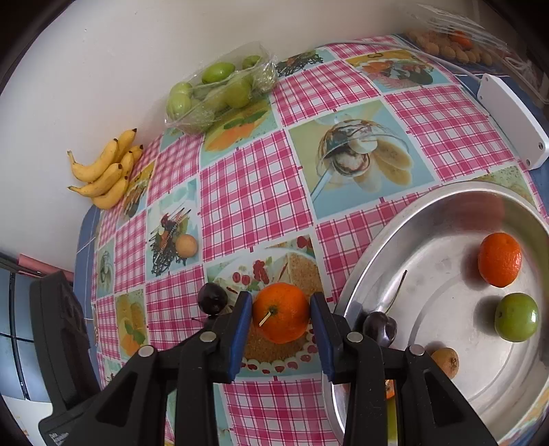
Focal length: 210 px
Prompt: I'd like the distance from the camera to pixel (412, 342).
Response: Close to 12.1 cm.

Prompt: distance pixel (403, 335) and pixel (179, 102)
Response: approx 38.8 cm

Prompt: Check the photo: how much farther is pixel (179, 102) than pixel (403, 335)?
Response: Pixel (179, 102) sits 11.5 cm further back.

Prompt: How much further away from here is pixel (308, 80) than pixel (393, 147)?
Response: My estimate is 6.8 cm.

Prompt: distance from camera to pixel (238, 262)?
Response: Pixel (238, 262) sits about 19.8 cm away.

